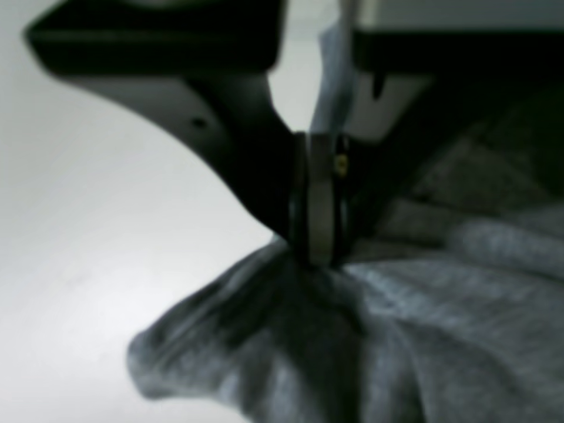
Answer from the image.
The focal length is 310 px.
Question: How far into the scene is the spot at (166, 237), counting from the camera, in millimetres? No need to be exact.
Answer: 157

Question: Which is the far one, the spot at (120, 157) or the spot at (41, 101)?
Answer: spot at (41, 101)

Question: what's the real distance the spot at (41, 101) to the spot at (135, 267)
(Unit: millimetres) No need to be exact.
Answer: 135

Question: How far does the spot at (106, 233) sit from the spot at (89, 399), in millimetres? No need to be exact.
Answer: 73

